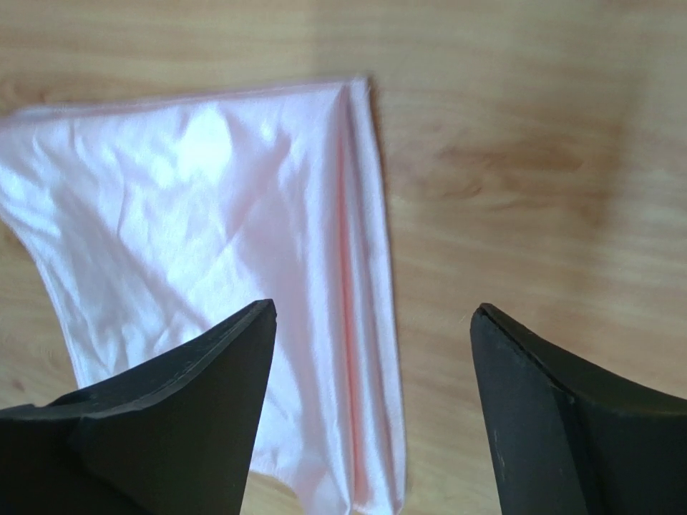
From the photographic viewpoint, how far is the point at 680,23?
0.456 ft

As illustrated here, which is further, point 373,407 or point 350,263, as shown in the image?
point 373,407

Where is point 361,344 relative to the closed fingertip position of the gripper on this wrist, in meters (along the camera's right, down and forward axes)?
(0.001, 0.030, 0.097)

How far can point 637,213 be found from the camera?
0.541 ft

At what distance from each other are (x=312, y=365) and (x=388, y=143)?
0.14 metres

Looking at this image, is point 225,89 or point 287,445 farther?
point 287,445

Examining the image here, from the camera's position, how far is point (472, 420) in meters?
0.23

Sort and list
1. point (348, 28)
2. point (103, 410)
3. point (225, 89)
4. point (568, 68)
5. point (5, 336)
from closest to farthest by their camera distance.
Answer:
point (103, 410) < point (568, 68) < point (348, 28) < point (225, 89) < point (5, 336)

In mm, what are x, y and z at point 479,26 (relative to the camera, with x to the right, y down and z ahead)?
(50, -84, 164)

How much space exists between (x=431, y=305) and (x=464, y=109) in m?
0.09

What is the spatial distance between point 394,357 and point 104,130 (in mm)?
203

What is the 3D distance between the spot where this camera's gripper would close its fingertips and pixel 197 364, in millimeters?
67

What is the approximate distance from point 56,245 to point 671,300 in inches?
14.13

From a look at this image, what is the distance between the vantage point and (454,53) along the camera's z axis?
17.1 cm

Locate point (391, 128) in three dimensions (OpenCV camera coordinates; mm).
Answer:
(20, -54, 193)

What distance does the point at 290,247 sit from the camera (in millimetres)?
241

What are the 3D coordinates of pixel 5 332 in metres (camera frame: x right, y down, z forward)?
(-0.284, 0.063, 0.404)

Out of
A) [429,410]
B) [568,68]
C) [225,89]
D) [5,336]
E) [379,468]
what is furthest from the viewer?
[5,336]

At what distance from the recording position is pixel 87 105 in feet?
0.86

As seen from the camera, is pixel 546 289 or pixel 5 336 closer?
pixel 546 289

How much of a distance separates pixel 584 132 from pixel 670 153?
0.03 meters

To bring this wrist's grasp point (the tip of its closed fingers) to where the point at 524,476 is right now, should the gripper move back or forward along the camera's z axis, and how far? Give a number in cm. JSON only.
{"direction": "back", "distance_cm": 5.9}

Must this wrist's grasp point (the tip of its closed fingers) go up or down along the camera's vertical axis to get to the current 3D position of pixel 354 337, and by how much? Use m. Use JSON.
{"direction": "down", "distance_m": 0.026}

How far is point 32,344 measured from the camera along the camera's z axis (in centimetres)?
39.4

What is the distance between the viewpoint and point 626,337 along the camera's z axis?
18.5 cm

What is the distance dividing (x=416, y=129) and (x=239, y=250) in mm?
121

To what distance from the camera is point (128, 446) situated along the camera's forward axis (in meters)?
0.06
